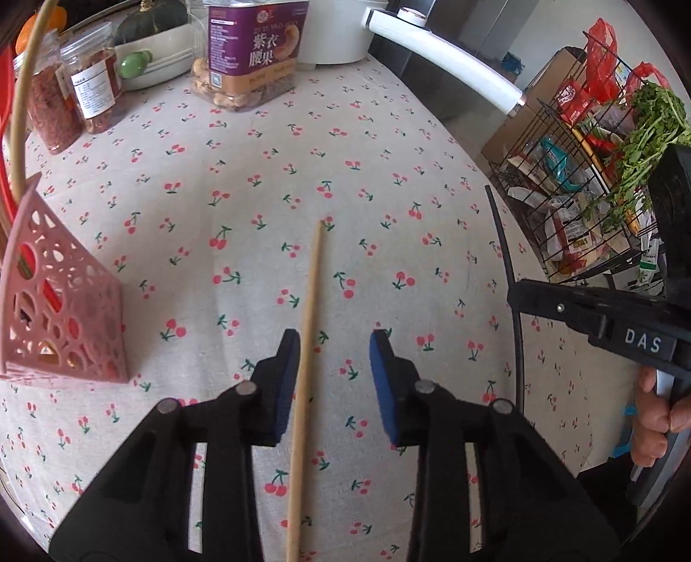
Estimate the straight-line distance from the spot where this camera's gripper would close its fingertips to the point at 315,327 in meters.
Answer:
0.023

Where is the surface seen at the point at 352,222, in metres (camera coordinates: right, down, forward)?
(0.014, -0.035, 0.188)

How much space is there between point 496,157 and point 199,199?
1.031m

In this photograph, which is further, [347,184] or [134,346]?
[347,184]

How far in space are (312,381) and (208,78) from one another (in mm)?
280

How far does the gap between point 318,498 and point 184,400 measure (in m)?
0.092

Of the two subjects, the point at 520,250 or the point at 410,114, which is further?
the point at 410,114

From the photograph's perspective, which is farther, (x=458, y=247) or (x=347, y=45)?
(x=347, y=45)

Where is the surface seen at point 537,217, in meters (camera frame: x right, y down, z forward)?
(0.371, -0.098, 0.372)

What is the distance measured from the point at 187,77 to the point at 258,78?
0.434 ft

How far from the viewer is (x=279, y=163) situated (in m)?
0.197

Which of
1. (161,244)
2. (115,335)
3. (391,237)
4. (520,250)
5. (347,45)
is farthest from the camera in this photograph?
(347,45)

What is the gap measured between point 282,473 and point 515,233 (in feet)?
0.938

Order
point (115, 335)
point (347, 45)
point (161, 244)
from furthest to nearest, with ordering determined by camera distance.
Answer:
point (347, 45) → point (161, 244) → point (115, 335)

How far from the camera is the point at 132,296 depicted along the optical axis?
0.131m

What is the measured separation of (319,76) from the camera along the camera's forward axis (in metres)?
0.270

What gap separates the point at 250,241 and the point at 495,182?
1.664 ft

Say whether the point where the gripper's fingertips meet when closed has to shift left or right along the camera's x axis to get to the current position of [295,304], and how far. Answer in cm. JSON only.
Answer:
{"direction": "left", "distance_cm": 2.2}

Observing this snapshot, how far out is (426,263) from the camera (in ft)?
0.615

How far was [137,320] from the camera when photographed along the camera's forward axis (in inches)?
4.99

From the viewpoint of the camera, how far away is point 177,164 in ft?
0.577

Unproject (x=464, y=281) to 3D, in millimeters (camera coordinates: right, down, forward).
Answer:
(101, 8, 188)

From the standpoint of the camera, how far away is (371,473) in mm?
120

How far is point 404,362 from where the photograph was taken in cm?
9.2

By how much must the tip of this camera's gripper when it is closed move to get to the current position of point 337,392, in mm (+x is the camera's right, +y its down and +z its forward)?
(2, 33, 7)

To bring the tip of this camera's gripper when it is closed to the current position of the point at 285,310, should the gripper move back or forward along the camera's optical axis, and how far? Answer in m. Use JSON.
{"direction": "forward", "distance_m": 0.021}

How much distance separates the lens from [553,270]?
1.125ft
